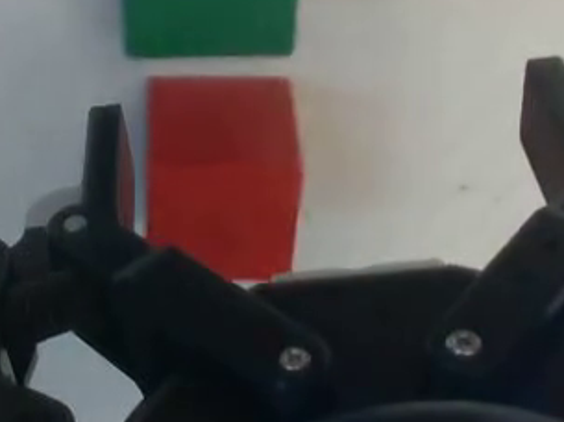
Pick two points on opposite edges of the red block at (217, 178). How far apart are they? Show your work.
Physical size ≈ 4.8 cm
Edges: (147, 178), (302, 178)
Size in pixels = 302 - 147 = 155 px
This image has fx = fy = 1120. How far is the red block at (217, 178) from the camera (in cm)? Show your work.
Distance = focal length * physical size / size in pixels = 1120 * 4.8 / 155 = 34.7 cm
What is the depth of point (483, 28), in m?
0.369
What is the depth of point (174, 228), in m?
0.357
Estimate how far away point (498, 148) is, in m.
0.403
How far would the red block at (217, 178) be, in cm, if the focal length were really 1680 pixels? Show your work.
Distance = focal length * physical size / size in pixels = 1680 * 4.8 / 155 = 52.0 cm
